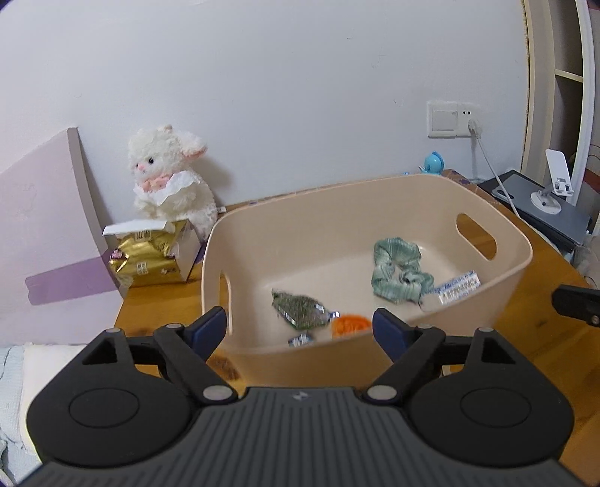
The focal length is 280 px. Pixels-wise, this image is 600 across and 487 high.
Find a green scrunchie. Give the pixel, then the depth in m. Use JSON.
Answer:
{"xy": [398, 270], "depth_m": 0.329}

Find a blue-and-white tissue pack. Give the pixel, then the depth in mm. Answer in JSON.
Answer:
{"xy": [456, 290], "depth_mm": 259}

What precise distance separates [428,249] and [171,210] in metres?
0.41

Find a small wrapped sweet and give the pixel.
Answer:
(302, 339)

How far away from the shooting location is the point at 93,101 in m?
0.40

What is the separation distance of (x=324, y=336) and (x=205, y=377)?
0.23 m

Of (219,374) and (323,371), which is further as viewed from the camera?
(219,374)

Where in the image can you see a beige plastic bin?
(518, 259)

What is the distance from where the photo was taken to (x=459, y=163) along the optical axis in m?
0.61

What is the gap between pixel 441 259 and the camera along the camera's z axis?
347 millimetres

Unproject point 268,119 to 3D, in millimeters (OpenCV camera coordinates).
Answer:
(-62, -243, 503)

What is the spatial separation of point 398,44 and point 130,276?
0.66 metres

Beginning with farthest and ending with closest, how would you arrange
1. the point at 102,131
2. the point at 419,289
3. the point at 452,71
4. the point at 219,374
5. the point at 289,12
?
the point at 452,71
the point at 102,131
the point at 289,12
the point at 419,289
the point at 219,374

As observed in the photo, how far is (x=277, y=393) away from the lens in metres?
0.06

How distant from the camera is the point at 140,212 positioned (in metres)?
0.43

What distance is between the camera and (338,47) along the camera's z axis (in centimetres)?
43.7

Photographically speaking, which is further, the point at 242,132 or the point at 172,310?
the point at 242,132

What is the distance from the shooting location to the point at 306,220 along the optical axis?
1.090 ft

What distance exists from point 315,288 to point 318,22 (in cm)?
47.4

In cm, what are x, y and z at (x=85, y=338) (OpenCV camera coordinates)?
(-60.3, 26.2, 58.2)

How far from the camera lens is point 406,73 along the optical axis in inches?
18.84

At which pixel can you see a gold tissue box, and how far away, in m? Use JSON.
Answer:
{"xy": [150, 255], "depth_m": 0.383}

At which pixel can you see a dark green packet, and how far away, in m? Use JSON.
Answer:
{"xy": [300, 309], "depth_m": 0.293}
